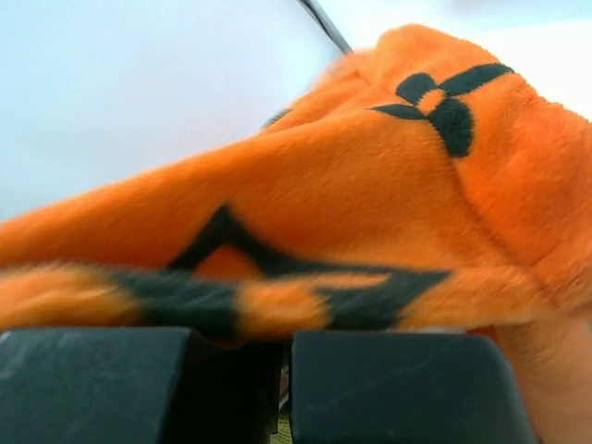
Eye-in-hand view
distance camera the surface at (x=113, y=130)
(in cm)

62.3 cm.

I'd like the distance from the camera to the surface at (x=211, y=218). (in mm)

79 mm.

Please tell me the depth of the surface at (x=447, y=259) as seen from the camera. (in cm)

8.5 cm.

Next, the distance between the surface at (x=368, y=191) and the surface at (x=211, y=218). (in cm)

3.8 cm.

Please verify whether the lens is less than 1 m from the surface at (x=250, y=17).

Yes.

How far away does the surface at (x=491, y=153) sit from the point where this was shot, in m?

0.097 m.

